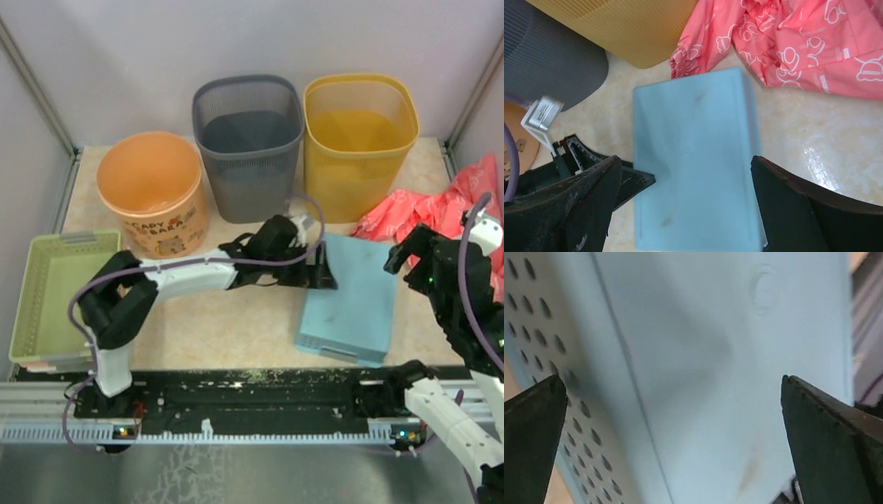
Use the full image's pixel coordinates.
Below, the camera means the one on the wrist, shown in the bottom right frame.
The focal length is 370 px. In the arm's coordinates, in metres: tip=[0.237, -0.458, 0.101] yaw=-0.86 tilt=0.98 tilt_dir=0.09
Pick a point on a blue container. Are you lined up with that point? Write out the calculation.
Blue container: pixel (723, 299)
Where the gripper would land if lowered vertically: (673, 385)
Offset right in the picture ≈ 0.027 m
Offset up in the picture ≈ 0.034 m
Picture right, in the arm's axes = (cos(yaw), sin(yaw)) = (cos(-0.86), sin(-0.86)) = (0.652, -0.758)
Picture up, in the arm's axes = (-sin(yaw), cos(yaw)) = (0.758, 0.652)
Move = offset right × picture right + offset up × picture up = 0.027 × (0.652, -0.758) + 0.034 × (0.758, 0.652) = (0.043, 0.002) m
New position = tip + move = (0.237, -0.458) + (0.043, 0.002) = (0.280, -0.456) m
Length of the move = √(0.043² + 0.002²) = 0.043 m
Lined up (within 0.02 m)? 0.043 ≥ 0.02, so no
